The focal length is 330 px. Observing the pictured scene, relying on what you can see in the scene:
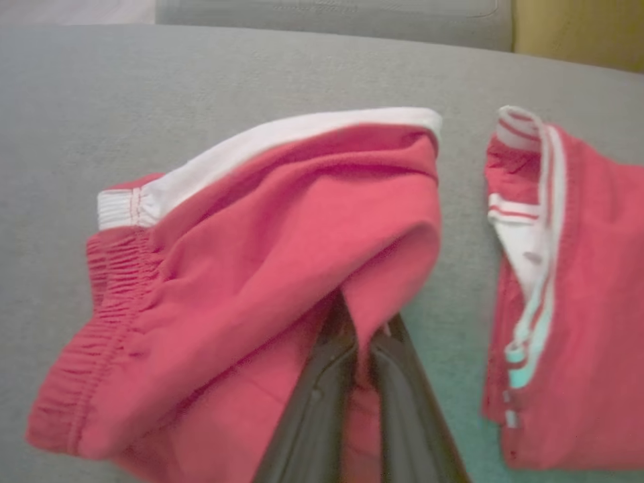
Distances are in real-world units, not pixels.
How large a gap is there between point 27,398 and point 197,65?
0.303 metres

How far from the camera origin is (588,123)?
257 millimetres

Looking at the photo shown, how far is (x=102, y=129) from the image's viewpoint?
28.5 centimetres

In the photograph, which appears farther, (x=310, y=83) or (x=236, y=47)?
(x=236, y=47)

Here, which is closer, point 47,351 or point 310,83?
point 47,351

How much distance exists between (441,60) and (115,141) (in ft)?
0.978

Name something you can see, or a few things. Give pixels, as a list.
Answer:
- garment [251, 228]

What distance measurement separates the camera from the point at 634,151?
0.763 ft

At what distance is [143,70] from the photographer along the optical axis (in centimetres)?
34.3

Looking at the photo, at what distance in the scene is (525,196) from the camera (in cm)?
18.6

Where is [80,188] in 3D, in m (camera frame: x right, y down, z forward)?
(-0.166, -0.036, 0.247)

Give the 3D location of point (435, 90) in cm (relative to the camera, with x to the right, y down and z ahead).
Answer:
(10.0, -13.3, 29.3)

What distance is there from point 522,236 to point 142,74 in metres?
0.358

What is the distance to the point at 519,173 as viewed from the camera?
0.197 metres

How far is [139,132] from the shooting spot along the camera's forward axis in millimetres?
277

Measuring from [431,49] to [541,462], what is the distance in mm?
367

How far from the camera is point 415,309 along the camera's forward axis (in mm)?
173

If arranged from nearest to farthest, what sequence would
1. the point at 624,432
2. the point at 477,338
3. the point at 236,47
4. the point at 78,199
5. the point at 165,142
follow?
the point at 624,432 < the point at 477,338 < the point at 78,199 < the point at 165,142 < the point at 236,47
